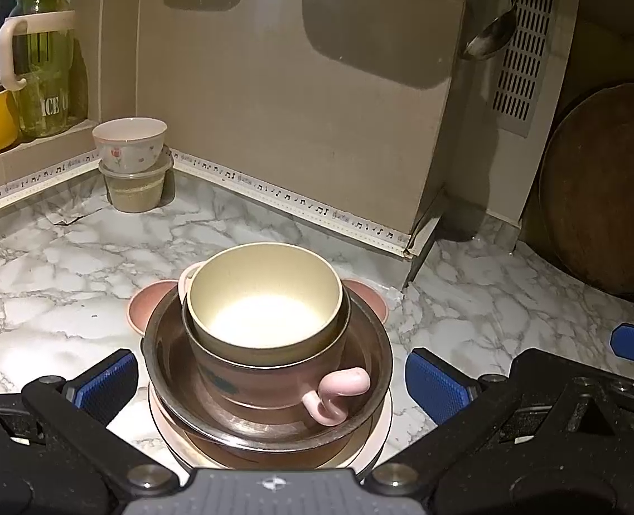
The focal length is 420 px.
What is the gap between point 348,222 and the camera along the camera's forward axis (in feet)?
1.775

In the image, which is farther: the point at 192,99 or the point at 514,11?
the point at 192,99

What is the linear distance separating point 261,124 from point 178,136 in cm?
16.4

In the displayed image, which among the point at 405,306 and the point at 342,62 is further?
the point at 405,306

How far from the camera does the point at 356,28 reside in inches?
16.60

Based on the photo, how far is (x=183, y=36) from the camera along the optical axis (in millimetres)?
525

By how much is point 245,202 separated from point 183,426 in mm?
382

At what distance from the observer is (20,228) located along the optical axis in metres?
0.492

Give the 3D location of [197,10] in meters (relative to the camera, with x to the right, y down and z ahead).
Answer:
(-0.159, -0.348, 0.495)

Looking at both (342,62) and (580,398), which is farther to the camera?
(342,62)

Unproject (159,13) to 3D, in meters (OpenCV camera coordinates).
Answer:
(-0.230, -0.372, 0.523)

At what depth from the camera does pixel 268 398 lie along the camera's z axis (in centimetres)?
27.5

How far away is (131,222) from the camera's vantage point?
1.868 feet

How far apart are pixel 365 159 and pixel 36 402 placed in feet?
1.518

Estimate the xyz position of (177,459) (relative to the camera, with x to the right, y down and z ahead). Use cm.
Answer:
(-10.6, 16.0, 28.8)

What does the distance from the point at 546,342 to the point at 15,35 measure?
82.0cm

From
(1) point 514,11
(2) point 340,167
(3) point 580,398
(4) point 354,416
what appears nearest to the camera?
(3) point 580,398

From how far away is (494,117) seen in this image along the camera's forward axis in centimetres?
60.9

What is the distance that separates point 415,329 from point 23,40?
25.36 inches

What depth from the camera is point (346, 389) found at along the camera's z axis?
9.71 inches

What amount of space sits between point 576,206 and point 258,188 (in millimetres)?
521

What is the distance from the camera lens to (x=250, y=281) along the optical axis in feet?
1.091

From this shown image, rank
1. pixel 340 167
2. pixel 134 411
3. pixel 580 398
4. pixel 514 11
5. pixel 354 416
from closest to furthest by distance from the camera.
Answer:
1. pixel 580 398
2. pixel 354 416
3. pixel 134 411
4. pixel 514 11
5. pixel 340 167
